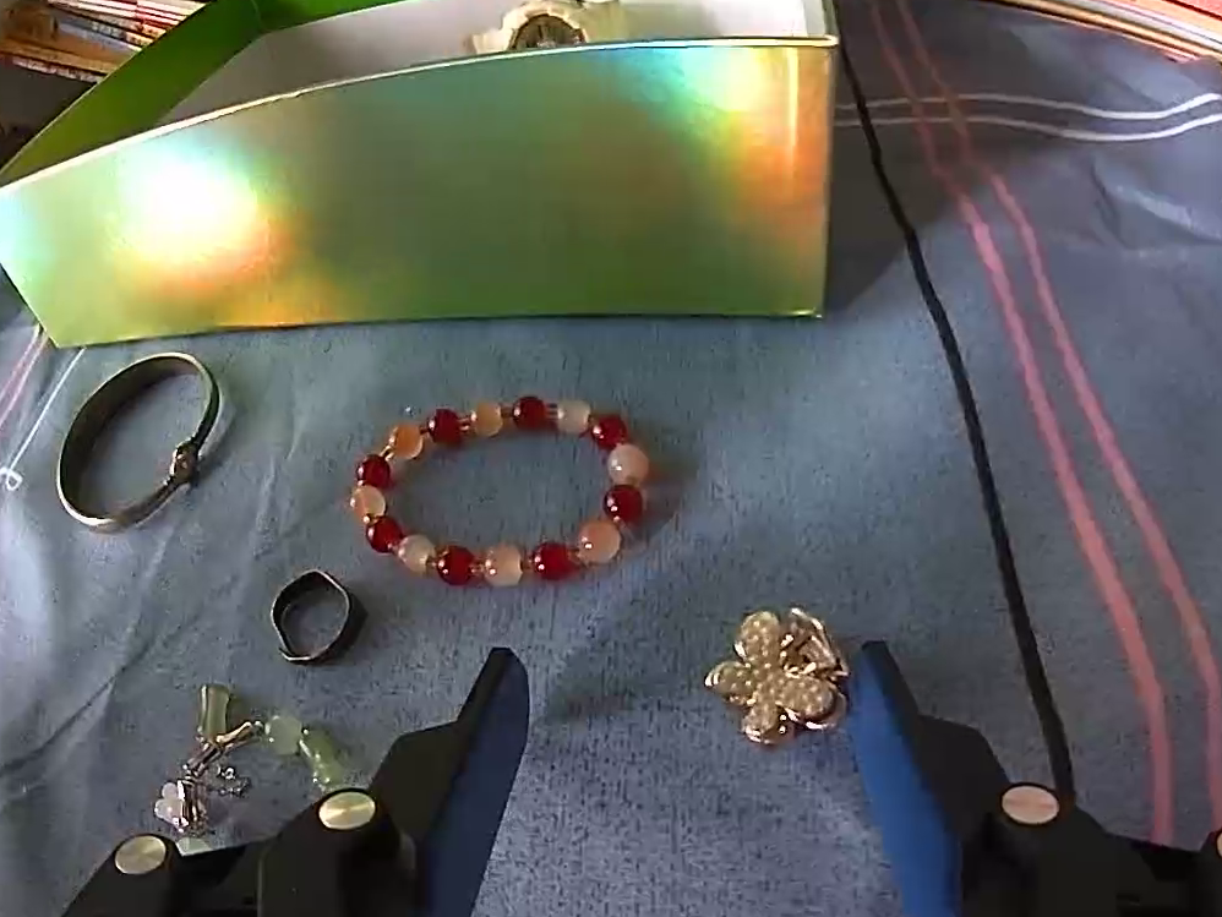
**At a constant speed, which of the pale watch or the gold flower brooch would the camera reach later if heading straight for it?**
the pale watch

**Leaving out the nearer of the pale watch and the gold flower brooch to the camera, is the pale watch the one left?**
yes

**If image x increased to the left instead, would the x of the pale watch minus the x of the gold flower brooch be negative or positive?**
positive

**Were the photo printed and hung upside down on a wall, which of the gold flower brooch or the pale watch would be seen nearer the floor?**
the pale watch

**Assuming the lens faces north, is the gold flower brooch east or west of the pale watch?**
east

